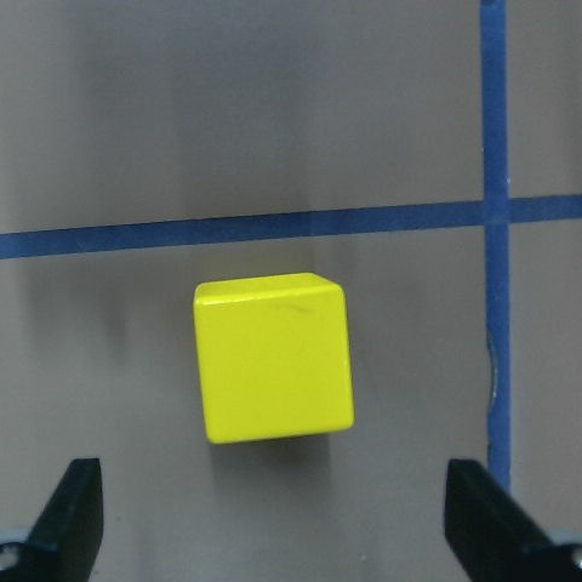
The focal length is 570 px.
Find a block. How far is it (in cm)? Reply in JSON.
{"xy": [273, 344], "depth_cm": 18.7}
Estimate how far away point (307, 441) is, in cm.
24.5
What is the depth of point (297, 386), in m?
0.19
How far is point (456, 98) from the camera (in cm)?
22.7
